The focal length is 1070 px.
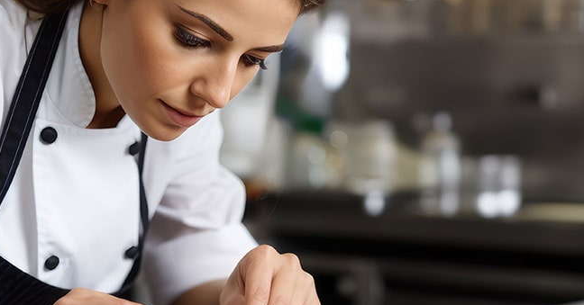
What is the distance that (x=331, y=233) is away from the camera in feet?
15.0

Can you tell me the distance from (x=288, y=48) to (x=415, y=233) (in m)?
1.41

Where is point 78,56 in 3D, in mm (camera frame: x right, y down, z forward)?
(-317, -144, 1574)

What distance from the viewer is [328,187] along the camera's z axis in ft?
17.1

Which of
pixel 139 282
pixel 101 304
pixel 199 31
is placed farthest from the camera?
pixel 139 282

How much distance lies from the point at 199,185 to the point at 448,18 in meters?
3.70

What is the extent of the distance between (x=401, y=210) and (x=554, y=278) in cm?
74

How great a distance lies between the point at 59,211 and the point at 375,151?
3.69m

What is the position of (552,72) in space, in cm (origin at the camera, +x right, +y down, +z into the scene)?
(119, -37, 500)

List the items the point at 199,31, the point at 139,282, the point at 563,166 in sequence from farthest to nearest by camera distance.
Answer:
1. the point at 563,166
2. the point at 139,282
3. the point at 199,31

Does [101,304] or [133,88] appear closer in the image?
[101,304]

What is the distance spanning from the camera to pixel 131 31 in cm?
138

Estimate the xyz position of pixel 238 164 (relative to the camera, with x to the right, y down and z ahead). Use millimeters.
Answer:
(-251, 55, 4980)

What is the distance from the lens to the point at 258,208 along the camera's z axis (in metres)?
4.66

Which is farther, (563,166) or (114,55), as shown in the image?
(563,166)

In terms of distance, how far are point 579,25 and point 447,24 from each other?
69 centimetres

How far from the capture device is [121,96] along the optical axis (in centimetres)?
143

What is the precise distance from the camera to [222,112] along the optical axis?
488 centimetres

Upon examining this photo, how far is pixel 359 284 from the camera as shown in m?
4.40

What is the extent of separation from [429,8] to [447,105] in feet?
1.65

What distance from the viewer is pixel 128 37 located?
1.39 meters

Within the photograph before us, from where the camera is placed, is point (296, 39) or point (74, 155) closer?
point (74, 155)

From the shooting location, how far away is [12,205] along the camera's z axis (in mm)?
1530
